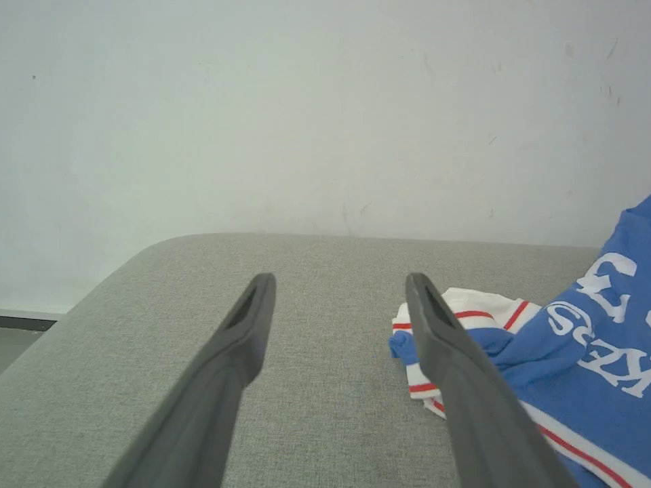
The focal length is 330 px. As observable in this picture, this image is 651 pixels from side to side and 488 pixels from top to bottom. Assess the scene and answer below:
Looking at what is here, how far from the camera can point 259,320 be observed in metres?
0.086

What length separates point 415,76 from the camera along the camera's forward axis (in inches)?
19.60

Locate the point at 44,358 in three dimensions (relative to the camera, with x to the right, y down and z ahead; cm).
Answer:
(-25.2, 10.3, 31.6)

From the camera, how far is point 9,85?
58.4cm

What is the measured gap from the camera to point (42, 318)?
35.79 inches

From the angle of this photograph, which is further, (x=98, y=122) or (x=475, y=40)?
(x=98, y=122)

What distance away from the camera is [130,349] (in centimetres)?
30.6

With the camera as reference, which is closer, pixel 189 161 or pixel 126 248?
pixel 189 161

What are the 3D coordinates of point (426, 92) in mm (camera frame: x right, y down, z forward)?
(158, -236, 507)

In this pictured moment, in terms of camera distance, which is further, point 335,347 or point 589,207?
point 589,207

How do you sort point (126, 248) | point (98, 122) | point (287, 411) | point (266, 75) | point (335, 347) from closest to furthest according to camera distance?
point (287, 411), point (335, 347), point (266, 75), point (98, 122), point (126, 248)

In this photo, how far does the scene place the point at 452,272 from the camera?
38.2 cm

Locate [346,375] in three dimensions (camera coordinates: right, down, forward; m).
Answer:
(0.016, 0.100, 0.259)

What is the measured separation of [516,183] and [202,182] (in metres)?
0.565

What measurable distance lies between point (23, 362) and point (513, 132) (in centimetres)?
67.6

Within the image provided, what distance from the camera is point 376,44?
19.03 inches

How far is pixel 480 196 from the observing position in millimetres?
580

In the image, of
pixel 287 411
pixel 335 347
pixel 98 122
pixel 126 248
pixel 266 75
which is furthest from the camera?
pixel 126 248

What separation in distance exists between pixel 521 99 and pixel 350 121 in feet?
0.882

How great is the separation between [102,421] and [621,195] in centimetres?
77.1

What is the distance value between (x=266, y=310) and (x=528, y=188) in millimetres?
609

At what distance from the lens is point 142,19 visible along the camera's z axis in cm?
50.7

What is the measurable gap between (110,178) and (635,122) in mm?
919
